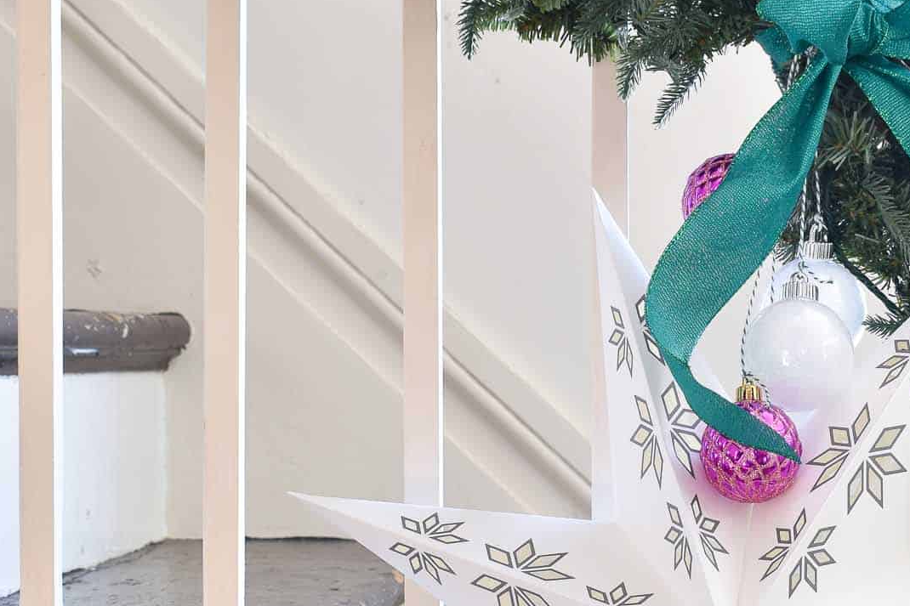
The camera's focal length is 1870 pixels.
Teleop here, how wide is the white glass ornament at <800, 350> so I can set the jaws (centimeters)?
about 5.6 centimeters
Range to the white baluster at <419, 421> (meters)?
about 1.132 meters
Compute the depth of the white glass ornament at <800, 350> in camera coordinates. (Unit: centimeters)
about 95.6 centimeters
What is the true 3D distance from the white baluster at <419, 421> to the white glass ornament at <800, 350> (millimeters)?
about 278 millimeters
